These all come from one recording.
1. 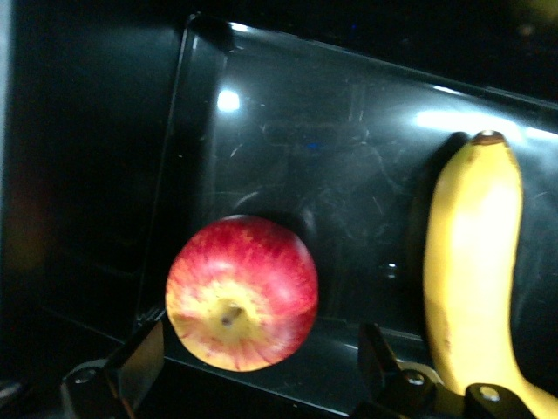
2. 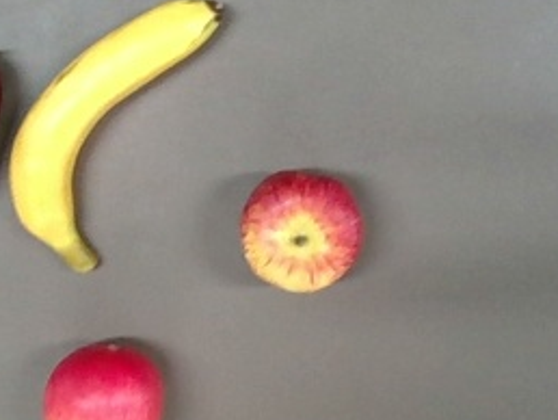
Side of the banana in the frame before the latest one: right.
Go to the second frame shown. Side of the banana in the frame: left.
